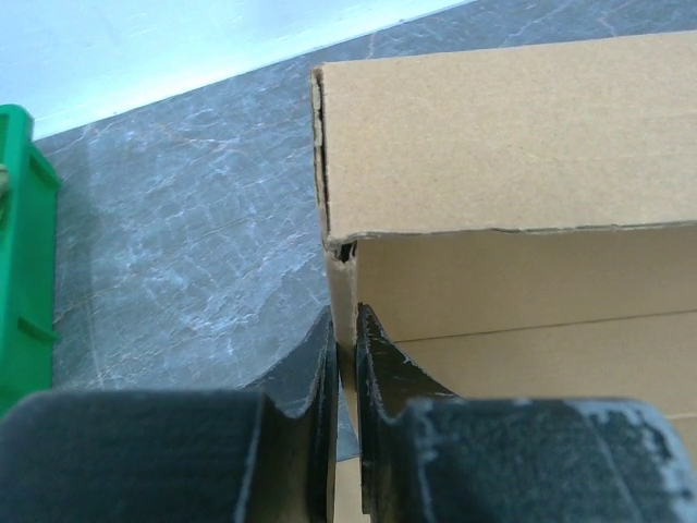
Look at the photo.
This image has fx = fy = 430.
Judging from the image, how far is pixel (638, 86) from pixel (266, 134) (centimeters)? Reply in plain English.
The segment joining pixel (638, 86) and pixel (266, 134) has a length of 32.6 cm.

Judging from the image, how far is pixel (49, 99) from pixel (321, 132) (centimeters)? Reply in plain English.
The segment joining pixel (49, 99) and pixel (321, 132) has a length of 45.2 cm.

Judging from the image, how far is pixel (541, 73) from pixel (52, 348) (centimeters)? Reply in plain English.
The segment joining pixel (541, 73) and pixel (52, 348) has a length of 32.2 cm.

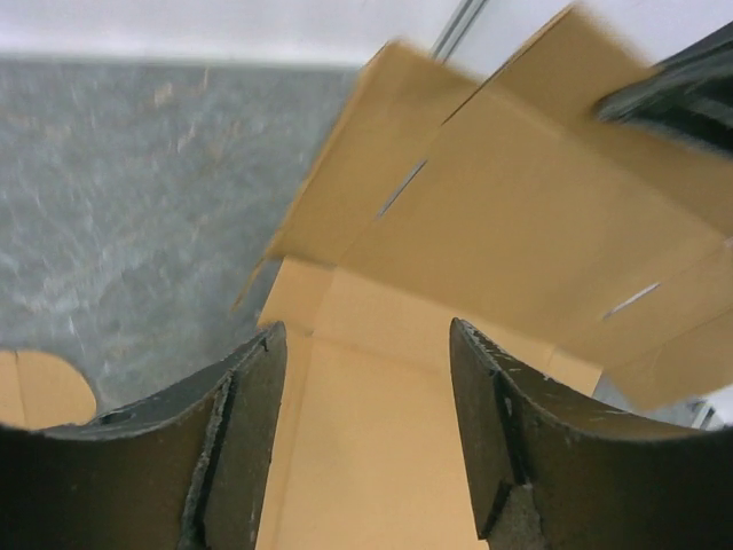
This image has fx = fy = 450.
Judging from the image, how far is pixel (298, 96) from pixel (34, 209) (centimeters)? Reply in plain English.
The segment joining pixel (298, 96) and pixel (34, 209) has a length of 34.8 cm.

Judging from the image, how far is pixel (250, 444) from pixel (696, 126) (centimeters)? Reply in plain English.
The segment joining pixel (250, 444) and pixel (696, 126) has a length of 27.2 cm.

Judging from the image, how far is pixel (586, 76) from pixel (220, 119) (centimeters)? Reply in plain English.
The segment joining pixel (586, 76) and pixel (220, 119) has a length of 40.4 cm.

